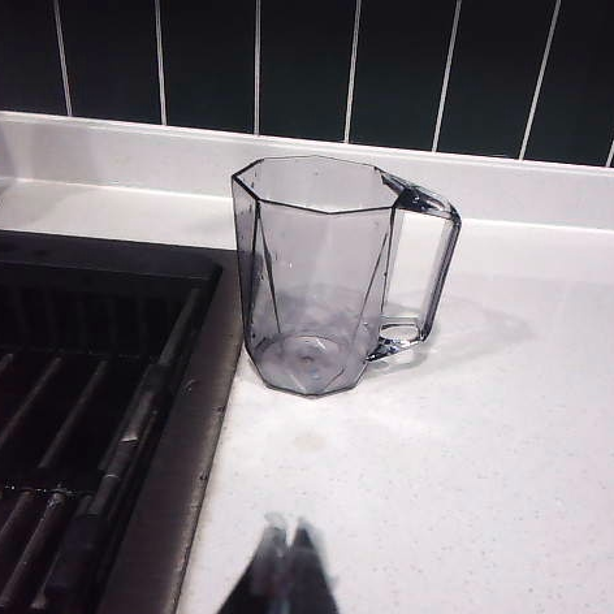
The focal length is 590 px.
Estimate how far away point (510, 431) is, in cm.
28.7
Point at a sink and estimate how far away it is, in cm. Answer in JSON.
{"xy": [37, 429], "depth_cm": 35.4}
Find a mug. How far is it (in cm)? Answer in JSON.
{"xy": [325, 273], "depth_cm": 26.6}
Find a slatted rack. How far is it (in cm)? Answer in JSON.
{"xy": [12, 454], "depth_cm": 33.3}
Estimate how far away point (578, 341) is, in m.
0.368
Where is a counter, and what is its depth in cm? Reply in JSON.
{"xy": [506, 454], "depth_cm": 27.3}
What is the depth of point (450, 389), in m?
0.313
